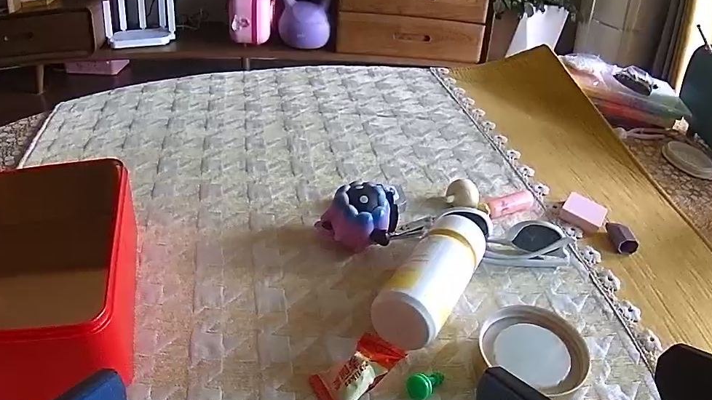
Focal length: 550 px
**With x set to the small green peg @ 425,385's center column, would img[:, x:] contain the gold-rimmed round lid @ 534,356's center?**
yes

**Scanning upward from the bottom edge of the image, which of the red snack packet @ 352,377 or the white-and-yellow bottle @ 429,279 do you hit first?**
the red snack packet

